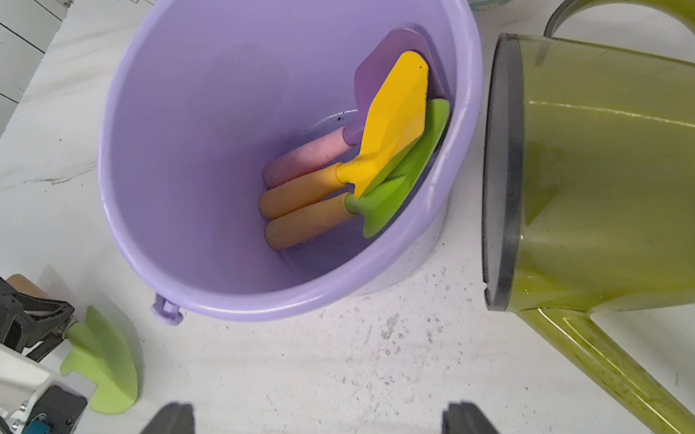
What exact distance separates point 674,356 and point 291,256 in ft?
0.89

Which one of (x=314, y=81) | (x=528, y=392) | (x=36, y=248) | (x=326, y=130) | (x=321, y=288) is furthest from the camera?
(x=36, y=248)

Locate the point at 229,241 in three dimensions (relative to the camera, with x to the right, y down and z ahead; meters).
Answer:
(-0.085, 0.015, 0.310)

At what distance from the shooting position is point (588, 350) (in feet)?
0.86

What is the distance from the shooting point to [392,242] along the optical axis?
0.18 m

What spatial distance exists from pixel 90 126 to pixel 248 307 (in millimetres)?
434

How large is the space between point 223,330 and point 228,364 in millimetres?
26

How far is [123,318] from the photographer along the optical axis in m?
0.42

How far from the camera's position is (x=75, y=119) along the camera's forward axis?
51.6 centimetres

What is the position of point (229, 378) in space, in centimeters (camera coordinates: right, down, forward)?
(-10.1, 12.5, 37.8)

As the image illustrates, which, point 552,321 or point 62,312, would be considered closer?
point 552,321

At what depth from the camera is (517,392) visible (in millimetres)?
317

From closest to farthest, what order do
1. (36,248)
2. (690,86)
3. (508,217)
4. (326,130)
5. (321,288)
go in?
(321,288)
(508,217)
(690,86)
(326,130)
(36,248)

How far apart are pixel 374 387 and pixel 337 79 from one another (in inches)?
8.90

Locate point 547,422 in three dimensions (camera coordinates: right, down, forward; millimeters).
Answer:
(129, 123, 309)

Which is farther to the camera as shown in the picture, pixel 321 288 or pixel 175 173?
pixel 175 173

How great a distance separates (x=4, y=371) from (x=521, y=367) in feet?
1.19

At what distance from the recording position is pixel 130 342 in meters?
0.41

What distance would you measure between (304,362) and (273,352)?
1.12 inches

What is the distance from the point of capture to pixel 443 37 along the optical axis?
8.60 inches

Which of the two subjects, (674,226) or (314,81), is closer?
(674,226)

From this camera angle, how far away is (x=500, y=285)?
0.833 feet

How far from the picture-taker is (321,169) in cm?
33.5
